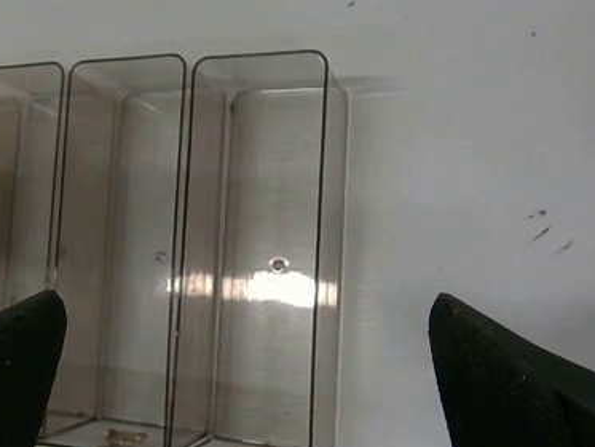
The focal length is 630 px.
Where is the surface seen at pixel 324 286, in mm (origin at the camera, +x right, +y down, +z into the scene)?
(16, 38, 379)

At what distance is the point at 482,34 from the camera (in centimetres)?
37.0

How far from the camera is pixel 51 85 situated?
419 millimetres

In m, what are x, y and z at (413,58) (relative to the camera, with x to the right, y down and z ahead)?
(0.070, -0.099, 0.379)

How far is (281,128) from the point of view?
1.300ft

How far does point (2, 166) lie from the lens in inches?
17.63

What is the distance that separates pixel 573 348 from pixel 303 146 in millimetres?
191

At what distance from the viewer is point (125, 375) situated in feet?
1.331

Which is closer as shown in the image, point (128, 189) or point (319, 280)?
point (319, 280)

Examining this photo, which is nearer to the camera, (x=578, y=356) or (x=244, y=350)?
(x=578, y=356)

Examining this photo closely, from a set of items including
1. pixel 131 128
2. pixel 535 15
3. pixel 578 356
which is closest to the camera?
pixel 578 356

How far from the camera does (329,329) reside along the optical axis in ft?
1.231

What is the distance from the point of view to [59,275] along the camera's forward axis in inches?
16.75

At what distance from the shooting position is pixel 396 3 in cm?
38.5

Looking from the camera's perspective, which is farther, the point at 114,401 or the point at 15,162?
the point at 15,162

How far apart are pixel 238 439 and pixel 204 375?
4.4 cm

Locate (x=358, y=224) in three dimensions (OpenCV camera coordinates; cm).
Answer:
(3.6, 0.0, 37.7)

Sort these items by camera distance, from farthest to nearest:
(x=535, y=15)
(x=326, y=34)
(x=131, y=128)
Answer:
(x=131, y=128)
(x=326, y=34)
(x=535, y=15)

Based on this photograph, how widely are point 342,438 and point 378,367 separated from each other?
4.7 cm

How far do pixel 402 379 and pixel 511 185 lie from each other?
125mm

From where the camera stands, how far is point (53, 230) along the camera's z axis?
0.362 metres

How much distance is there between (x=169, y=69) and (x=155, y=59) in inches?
0.68

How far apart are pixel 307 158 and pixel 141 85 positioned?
120mm
